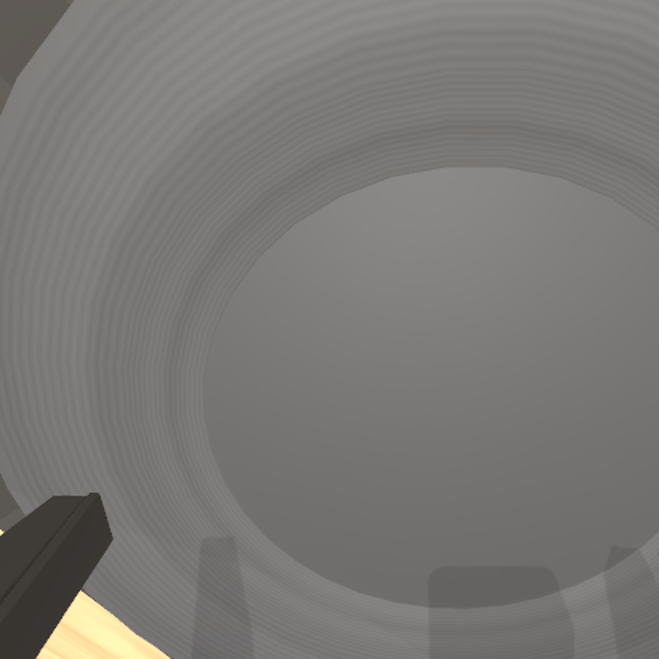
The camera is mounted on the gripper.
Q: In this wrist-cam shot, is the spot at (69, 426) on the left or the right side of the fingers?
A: left
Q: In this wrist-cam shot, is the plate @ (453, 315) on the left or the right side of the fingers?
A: right
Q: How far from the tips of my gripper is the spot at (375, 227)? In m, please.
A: 0.060
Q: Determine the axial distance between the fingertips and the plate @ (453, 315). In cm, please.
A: 4.1
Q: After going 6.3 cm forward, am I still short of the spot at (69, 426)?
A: no
